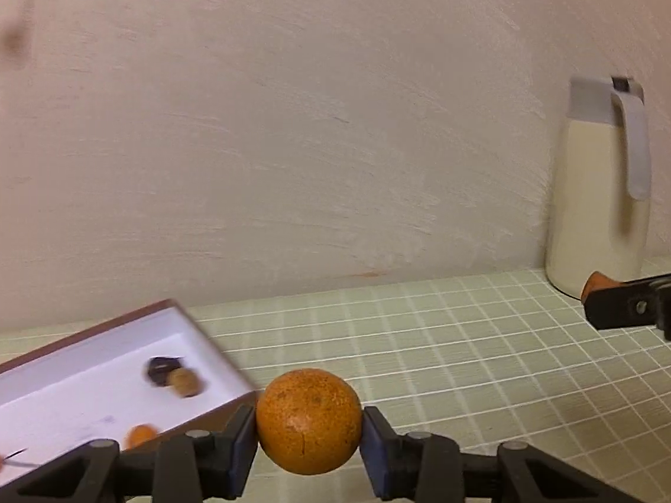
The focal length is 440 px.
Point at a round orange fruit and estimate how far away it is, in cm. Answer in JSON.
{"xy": [306, 413], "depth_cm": 13.7}
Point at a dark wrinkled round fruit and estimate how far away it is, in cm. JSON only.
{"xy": [161, 365], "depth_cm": 39.5}
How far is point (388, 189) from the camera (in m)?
0.528
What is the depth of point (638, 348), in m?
0.376
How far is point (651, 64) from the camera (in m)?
0.439
